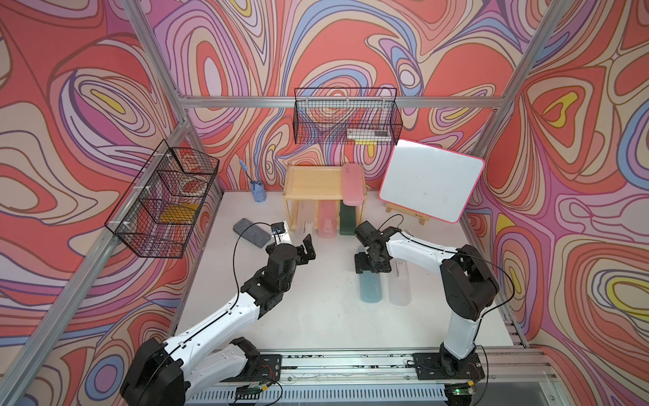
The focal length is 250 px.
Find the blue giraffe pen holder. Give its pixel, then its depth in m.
(259, 194), 1.147 m
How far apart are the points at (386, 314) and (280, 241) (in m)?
0.470
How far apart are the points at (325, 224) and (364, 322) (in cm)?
41.5
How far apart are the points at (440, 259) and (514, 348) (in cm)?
57.0
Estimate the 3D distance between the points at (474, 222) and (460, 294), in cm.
76.1
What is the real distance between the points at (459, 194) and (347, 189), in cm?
45.2
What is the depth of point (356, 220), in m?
1.077
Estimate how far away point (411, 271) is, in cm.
95.0
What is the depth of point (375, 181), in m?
1.233
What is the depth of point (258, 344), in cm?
84.6
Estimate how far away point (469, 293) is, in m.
0.491
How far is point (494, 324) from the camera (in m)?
0.834
